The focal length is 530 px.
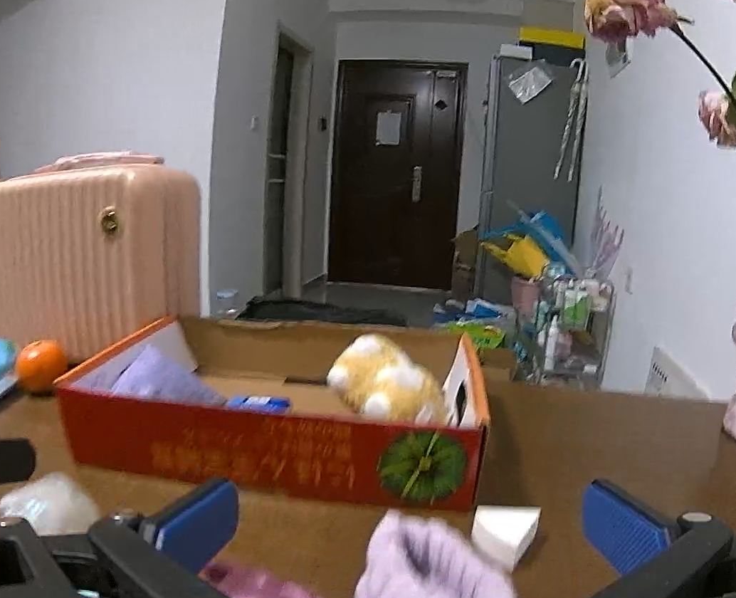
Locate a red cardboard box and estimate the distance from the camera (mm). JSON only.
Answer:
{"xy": [283, 450], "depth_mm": 337}

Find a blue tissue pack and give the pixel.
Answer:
(260,404)

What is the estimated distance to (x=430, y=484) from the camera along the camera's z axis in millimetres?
332

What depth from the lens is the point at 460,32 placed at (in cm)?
423.3

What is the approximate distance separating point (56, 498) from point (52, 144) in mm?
3368

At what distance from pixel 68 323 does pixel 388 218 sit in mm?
4310

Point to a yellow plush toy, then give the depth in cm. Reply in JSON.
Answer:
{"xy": [386, 386], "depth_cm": 35.7}

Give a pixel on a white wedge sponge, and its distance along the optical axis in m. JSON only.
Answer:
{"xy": [504, 528], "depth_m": 0.290}

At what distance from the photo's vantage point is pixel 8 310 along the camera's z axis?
22.01 inches

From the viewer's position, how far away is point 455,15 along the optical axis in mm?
4113

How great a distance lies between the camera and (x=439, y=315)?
10.593 feet

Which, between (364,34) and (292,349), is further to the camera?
(364,34)

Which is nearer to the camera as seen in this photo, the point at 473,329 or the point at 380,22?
the point at 473,329

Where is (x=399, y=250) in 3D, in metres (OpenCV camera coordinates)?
(0.283, -0.444, 4.806)

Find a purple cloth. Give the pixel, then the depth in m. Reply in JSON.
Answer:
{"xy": [155, 379], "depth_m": 0.431}

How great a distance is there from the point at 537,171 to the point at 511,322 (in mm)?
875

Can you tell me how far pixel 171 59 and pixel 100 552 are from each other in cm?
307.2

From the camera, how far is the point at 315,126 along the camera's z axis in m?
4.289

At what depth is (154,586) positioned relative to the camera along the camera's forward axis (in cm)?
6.3

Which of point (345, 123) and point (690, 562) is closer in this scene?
point (690, 562)

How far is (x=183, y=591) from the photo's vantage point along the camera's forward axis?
0.063 meters

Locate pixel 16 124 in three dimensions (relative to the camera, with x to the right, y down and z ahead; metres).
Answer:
(-2.377, -1.241, 2.864)
